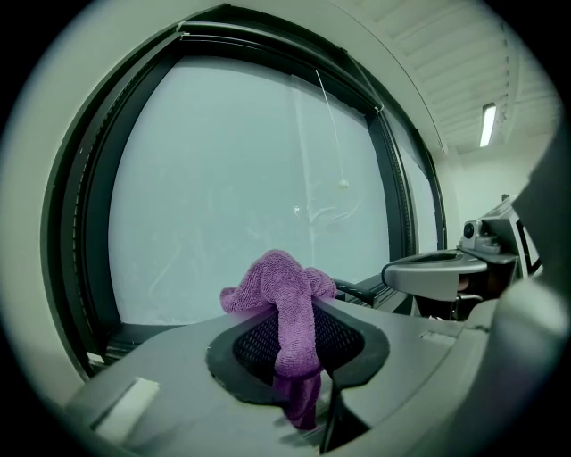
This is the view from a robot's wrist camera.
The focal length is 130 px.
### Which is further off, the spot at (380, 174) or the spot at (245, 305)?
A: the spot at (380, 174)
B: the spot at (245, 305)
A

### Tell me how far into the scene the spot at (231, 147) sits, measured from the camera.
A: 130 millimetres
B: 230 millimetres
B

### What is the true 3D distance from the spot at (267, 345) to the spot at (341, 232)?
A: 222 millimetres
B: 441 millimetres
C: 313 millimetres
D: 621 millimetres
C

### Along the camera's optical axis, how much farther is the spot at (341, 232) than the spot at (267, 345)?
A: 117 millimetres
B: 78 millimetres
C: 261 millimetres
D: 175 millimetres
C

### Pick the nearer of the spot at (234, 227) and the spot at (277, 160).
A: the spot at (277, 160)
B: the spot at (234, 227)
B

